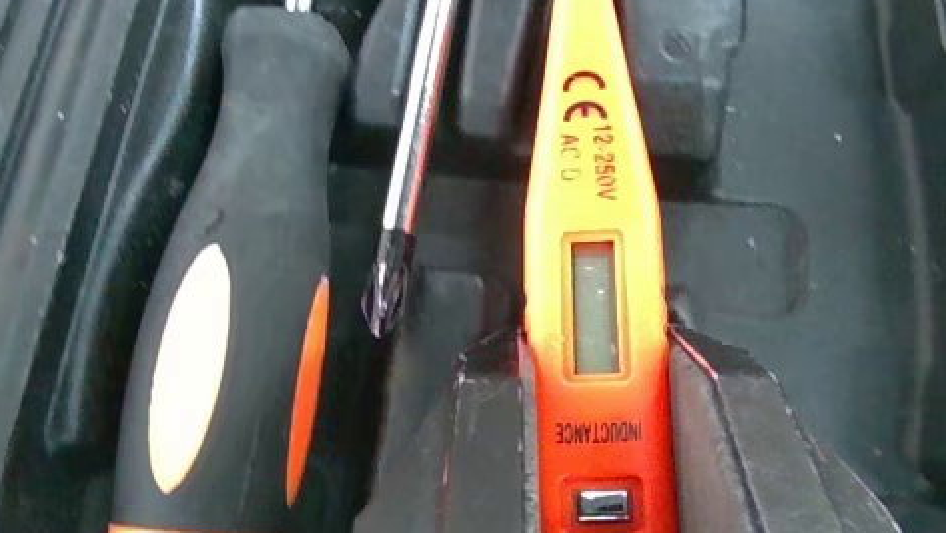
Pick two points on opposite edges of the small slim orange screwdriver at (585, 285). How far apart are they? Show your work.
Real size ≈ 1.6 cm
Opposite edges: (526, 288), (663, 282)
Size in pixels = sqrt((663 - 526)^2 + (288 - 282)^2) = 137 px
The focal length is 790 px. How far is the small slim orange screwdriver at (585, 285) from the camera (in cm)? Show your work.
Depth = focal length * real size / size in pixels = 790 * 1.6 / 137 = 9.2 cm
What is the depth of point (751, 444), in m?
0.068
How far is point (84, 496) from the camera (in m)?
0.097
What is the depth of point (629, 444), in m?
0.085
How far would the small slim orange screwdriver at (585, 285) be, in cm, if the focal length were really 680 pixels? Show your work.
Depth = focal length * real size / size in pixels = 680 * 1.6 / 137 = 7.9 cm
